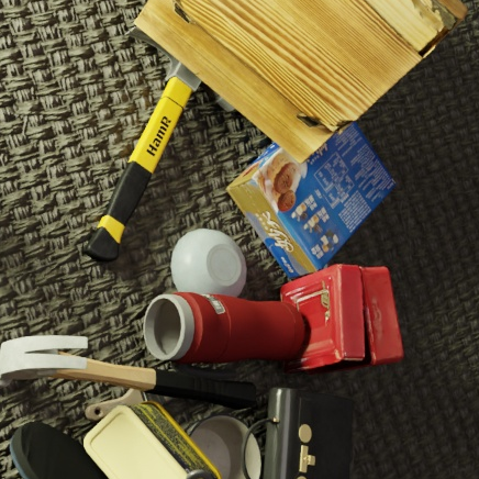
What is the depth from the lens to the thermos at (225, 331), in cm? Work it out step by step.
Opposite edges: (143, 327), (307, 327)
True span across the view ≈ 20.0 cm
Apparent span = 307 − 143 = 164 px
Focal length ≈ 1010 px
Distance from the camera = focal length × true span ÷ apparent span = 1010 × 20.0 ÷ 164 = 123.2 cm
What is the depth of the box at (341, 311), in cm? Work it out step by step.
Opposite edges: (280, 297), (394, 297)
True span across the view ≈ 14.5 cm
Apparent span = 394 − 280 = 114 px
Distance from the camera = focal length × true span ÷ apparent span = 1010 × 14.5 ÷ 114 = 128.5 cm
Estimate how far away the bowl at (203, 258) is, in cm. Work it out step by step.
Opposite edges: (170, 264), (246, 264)
True span across the view ≈ 9.6 cm
Apparent span = 246 − 170 = 76 px
Distance from the camera = focal length × true span ÷ apparent span = 1010 × 9.6 ÷ 76 = 127.6 cm
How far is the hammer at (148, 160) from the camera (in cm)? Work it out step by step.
Opposite edges: (187, 67), (100, 261)
True span across the view ≈ 26.0 cm
Apparent span = √((187 − 100)² + (261 − 67)²) = 213 px
Distance from the camera = focal length × true span ÷ apparent span = 1010 × 26.0 ÷ 213 = 123.3 cm
